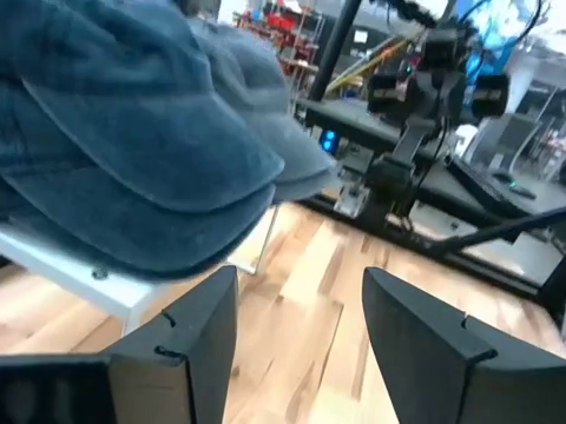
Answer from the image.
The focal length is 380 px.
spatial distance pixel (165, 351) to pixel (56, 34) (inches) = 8.9
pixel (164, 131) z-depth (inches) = 8.9
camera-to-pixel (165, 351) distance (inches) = 2.4
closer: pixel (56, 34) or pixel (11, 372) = pixel (11, 372)
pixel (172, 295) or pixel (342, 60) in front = pixel (172, 295)
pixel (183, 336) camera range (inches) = 2.6
